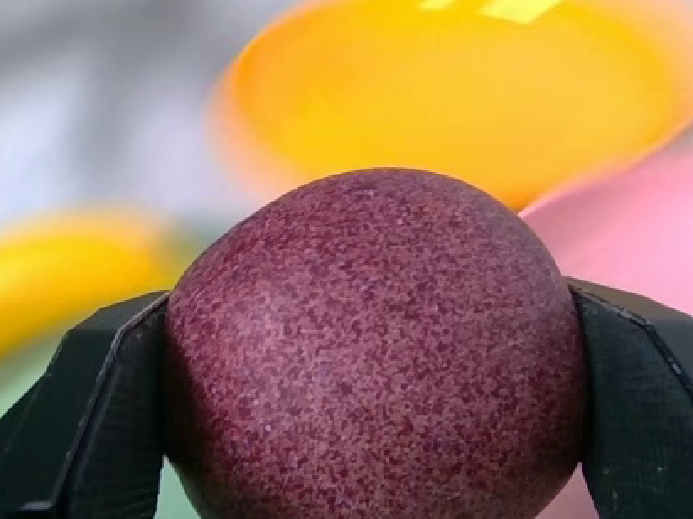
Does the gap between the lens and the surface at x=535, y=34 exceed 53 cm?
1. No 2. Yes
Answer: 1
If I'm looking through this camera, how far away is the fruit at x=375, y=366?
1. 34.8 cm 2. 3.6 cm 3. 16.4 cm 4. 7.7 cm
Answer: 4
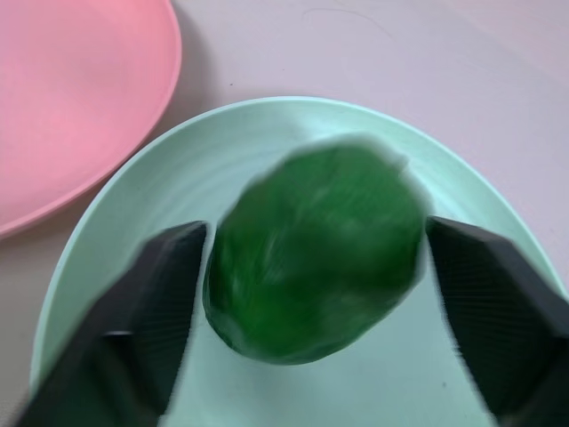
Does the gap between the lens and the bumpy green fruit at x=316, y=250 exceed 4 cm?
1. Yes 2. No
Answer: 1
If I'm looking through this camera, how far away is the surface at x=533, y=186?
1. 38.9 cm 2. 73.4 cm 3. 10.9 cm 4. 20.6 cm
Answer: 4
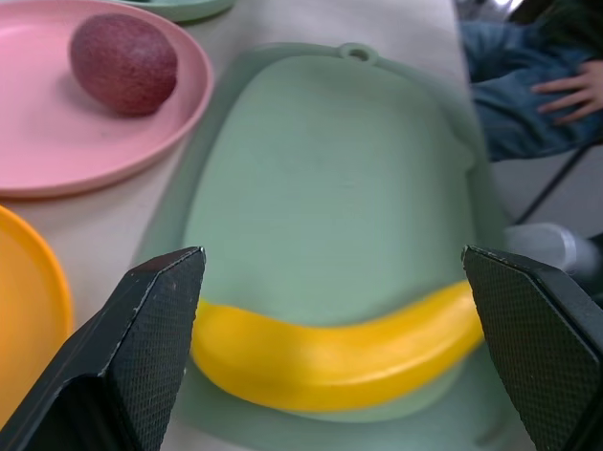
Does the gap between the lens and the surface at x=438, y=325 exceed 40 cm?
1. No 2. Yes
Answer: 1
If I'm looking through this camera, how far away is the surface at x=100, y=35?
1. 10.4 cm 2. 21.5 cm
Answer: 2
